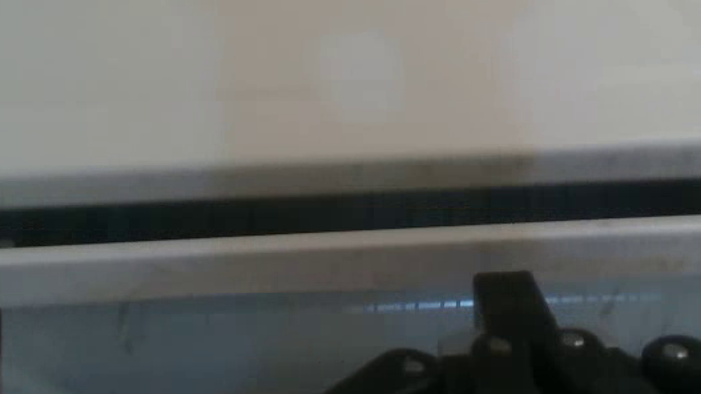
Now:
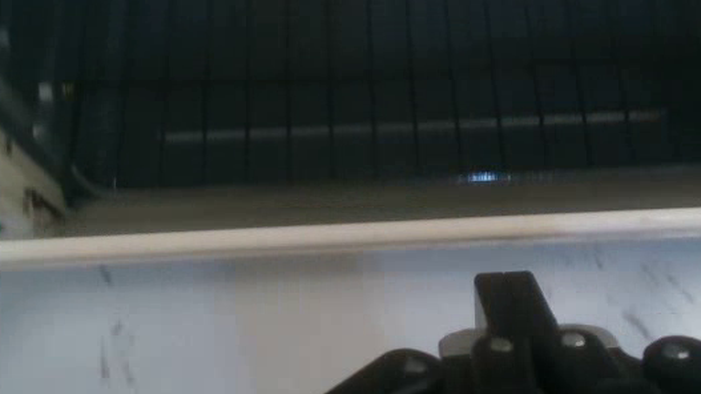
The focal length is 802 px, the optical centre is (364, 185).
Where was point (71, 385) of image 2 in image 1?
out of view
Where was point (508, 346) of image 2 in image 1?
on the gripper
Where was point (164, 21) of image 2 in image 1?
hidden
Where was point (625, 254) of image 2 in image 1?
out of view
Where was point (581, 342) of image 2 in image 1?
on the gripper
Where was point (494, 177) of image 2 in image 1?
hidden
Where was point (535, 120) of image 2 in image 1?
hidden
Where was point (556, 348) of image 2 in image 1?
on the gripper
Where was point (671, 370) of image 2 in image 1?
on the gripper
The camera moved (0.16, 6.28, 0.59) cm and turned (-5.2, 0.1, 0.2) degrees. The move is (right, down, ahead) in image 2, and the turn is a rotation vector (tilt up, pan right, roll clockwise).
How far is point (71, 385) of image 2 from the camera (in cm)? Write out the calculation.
Match in image 1: out of view, so can't triangulate
Depth by eye ~ 43.7 cm
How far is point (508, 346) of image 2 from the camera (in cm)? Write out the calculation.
Match in image 1: it moves with the camera, so can't triangulate
Depth by eye ~ 13.5 cm
